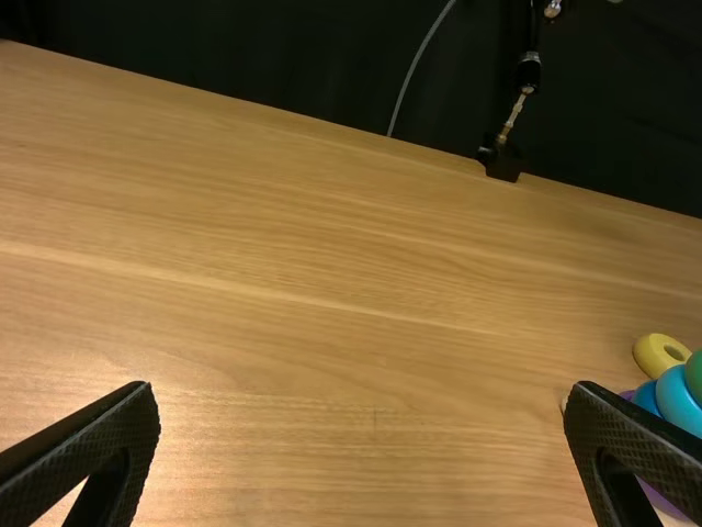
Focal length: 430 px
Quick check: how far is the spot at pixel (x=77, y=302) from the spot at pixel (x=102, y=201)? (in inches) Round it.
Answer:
4
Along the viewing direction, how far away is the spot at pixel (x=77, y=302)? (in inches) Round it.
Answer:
10
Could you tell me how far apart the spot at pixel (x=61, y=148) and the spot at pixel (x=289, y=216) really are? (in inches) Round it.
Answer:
8
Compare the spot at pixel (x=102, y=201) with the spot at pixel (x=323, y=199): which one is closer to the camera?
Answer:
spot at pixel (x=102, y=201)
